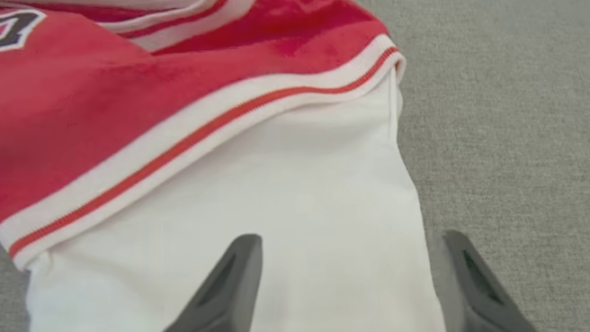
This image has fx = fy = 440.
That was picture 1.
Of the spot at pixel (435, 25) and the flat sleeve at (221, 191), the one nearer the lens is the flat sleeve at (221, 191).
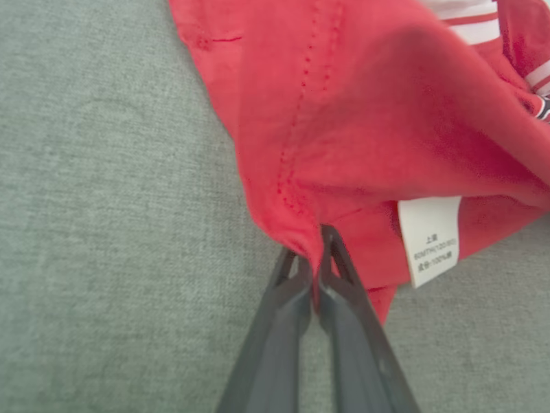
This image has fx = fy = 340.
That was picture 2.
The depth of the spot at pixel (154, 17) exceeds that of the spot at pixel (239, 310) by 0.06m.
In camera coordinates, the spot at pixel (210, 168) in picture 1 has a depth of 0.17m.
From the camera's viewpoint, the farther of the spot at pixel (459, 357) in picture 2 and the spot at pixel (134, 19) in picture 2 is the spot at pixel (134, 19) in picture 2.
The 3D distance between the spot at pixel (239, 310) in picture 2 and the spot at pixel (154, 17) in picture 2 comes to 0.15m.
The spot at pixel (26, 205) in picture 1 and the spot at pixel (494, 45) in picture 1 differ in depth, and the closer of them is the spot at pixel (26, 205) in picture 1.
